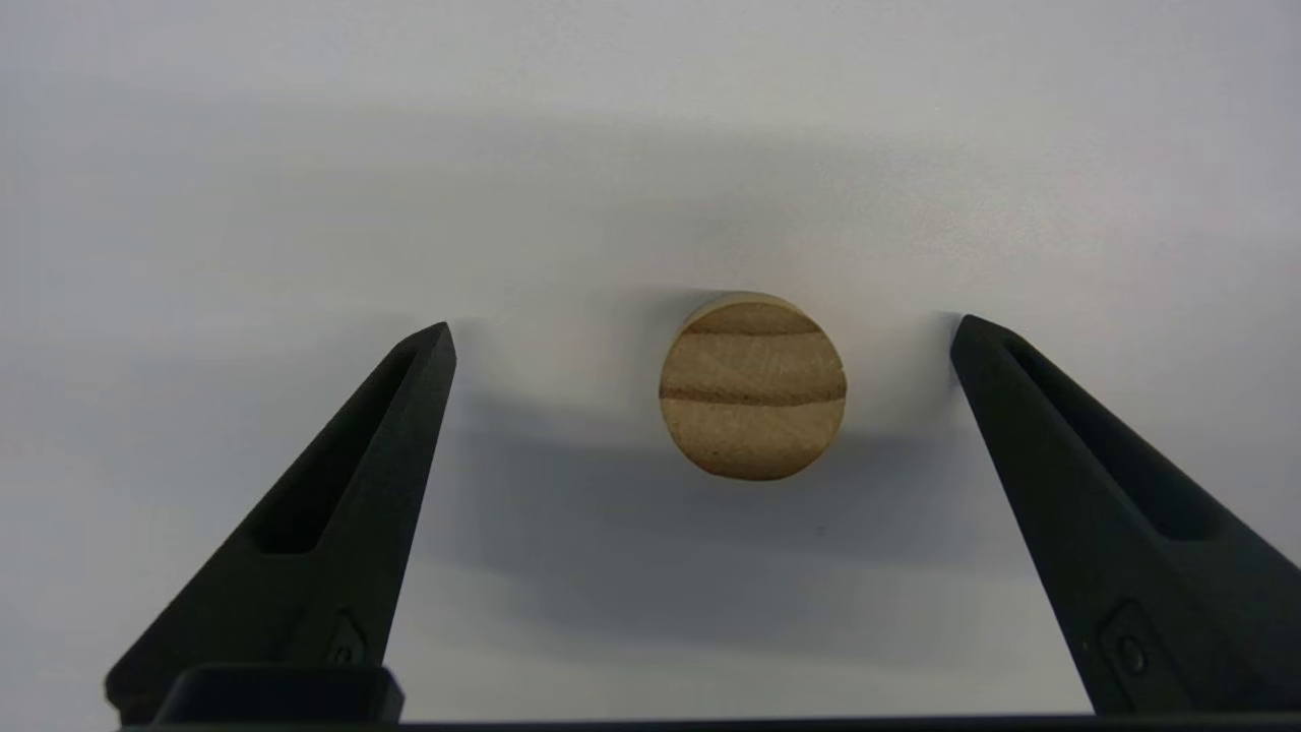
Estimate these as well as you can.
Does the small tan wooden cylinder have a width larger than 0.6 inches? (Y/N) Y
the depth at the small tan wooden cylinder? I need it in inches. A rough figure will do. 4 inches
